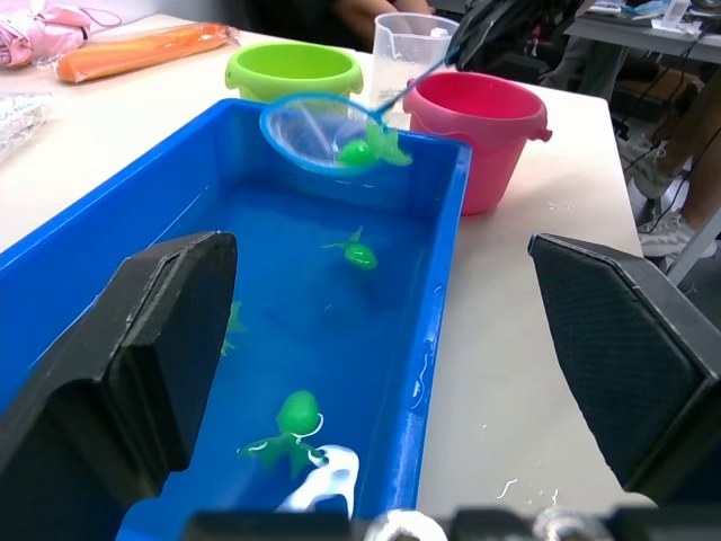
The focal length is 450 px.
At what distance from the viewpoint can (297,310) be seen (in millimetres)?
269

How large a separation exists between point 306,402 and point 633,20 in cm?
123.8

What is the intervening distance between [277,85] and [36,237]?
0.221 m

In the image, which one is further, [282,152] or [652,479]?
[282,152]

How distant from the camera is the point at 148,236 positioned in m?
0.280

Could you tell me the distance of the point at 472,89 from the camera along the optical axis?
391 millimetres

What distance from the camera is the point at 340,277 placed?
11.56 inches

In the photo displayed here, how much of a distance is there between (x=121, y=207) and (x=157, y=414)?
0.719 feet

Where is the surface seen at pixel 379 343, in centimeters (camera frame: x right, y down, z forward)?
(1.1, 4.3, 25.6)

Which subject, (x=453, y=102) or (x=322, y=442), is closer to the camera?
(x=322, y=442)

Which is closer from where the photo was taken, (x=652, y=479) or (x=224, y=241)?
(x=652, y=479)

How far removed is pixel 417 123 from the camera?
0.339m

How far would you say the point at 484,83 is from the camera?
1.263ft

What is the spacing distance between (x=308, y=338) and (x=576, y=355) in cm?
18.8

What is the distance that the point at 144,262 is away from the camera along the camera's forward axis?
0.231ft

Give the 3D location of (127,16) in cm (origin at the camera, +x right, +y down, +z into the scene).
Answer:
(-39.8, -43.1, 75.2)

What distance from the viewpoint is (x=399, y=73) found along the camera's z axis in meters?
0.454

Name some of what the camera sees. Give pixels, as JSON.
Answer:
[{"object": "clear plastic measuring cup", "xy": [415, 46]}]
